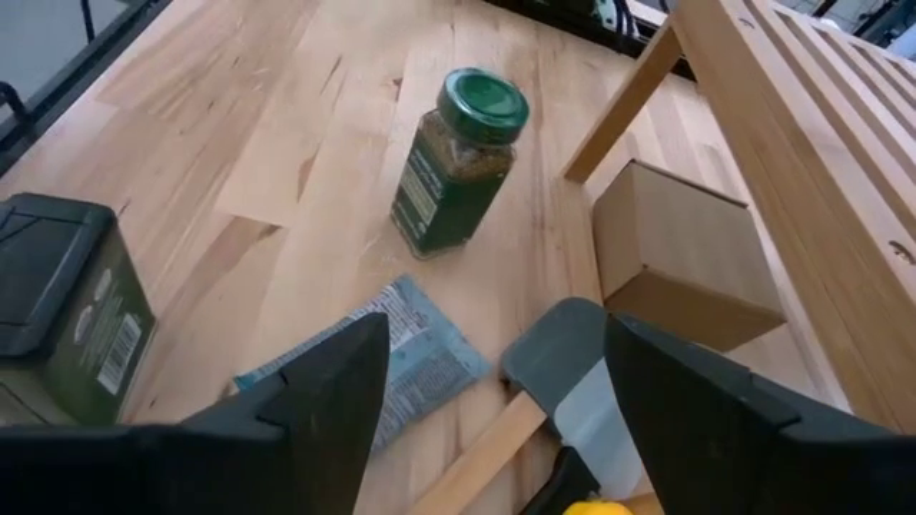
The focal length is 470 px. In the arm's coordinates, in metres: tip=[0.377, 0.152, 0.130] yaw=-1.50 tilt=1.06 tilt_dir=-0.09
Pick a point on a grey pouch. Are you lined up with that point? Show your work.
Grey pouch: pixel (415, 356)
Spot straight below the gripper: (395, 478)
Error right in the picture ≈ 0.002 m
Error up in the picture ≈ 0.051 m
Picture right, in the arm's axes = (cos(yaw), sin(yaw)) = (cos(-1.50), sin(-1.50)) = (0.071, -0.997)
Picture up, in the arm's axes = (-sin(yaw), cos(yaw)) = (0.997, 0.071)
Move = error right * picture right + error up * picture up = 0.002 * (0.071, -0.997) + 0.051 * (0.997, 0.071) = (0.051, 0.002) m
New position = tip + move = (0.377, 0.152) + (0.051, 0.002) = (0.428, 0.154) m
Distance to move = sqrt(0.051^2 + 0.002^2) = 0.051 m
Lined up (within 0.02 m)? 0.051 >= 0.02, so no
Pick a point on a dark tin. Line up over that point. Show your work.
Dark tin: pixel (65, 309)
Spot straight below the gripper: (395, 478)
Error right in the picture ≈ -0.117 m
Error up in the picture ≈ 0.019 m
Picture right, in the arm's axes = (cos(yaw), sin(yaw)) = (cos(-1.50), sin(-1.50)) = (0.071, -0.997)
Picture up, in the arm's axes = (-sin(yaw), cos(yaw)) = (0.997, 0.071)
Move = error right * picture right + error up * picture up = -0.117 * (0.071, -0.997) + 0.019 * (0.997, 0.071) = (0.011, 0.118) m
New position = tip + move = (0.377, 0.152) + (0.011, 0.118) = (0.388, 0.270) m
Distance to move = sqrt(0.011^2 + 0.118^2) = 0.119 m
Lined up already (within 0.02 m)? 0.119 >= 0.02, so no
